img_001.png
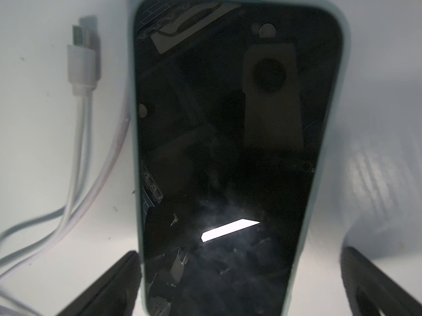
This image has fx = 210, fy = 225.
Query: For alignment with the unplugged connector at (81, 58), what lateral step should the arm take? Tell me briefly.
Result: About 66 millimetres left, I think.
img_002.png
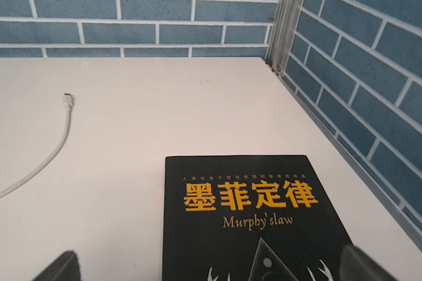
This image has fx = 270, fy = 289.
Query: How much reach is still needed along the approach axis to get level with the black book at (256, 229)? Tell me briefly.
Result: 89 millimetres more.
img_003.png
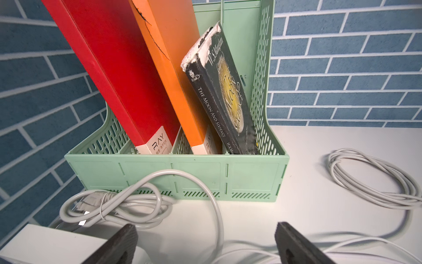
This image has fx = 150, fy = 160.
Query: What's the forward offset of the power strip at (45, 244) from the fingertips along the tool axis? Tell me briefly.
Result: Estimated 27 millimetres.
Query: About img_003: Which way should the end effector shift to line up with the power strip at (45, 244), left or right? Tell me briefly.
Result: left
